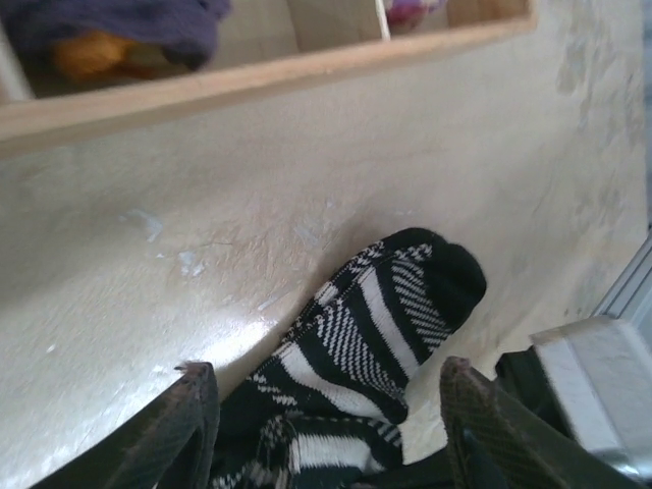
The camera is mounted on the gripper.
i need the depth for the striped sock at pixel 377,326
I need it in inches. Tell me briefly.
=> Close to 7.9 inches.
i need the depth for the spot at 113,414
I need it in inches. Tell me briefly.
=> Close to 5.4 inches.
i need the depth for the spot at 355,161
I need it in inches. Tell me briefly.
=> Close to 7.7 inches.
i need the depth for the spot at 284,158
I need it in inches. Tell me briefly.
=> Close to 6.7 inches.
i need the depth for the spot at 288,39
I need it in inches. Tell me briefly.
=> Close to 6.5 inches.
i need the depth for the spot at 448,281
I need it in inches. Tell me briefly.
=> Close to 8.3 inches.
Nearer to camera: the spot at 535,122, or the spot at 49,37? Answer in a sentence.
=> The closer one is the spot at 49,37.
